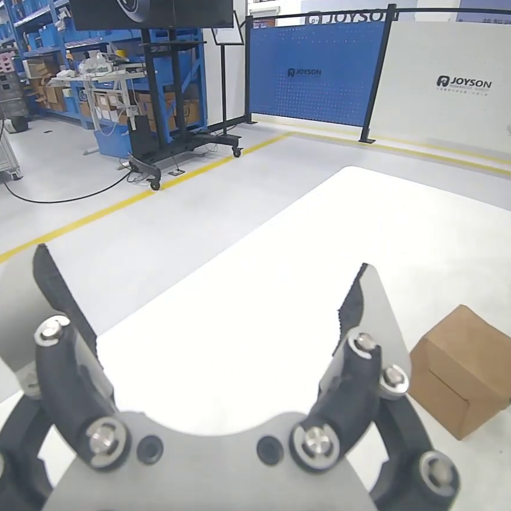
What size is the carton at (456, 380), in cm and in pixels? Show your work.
Real size ≈ 10.8 cm
Endpoints: (428, 412), (501, 331)
Apparent size = √((501 − 428)² + (412 − 331)²) = 109 px
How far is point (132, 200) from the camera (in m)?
2.009
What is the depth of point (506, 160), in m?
2.275
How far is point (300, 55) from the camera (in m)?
2.902
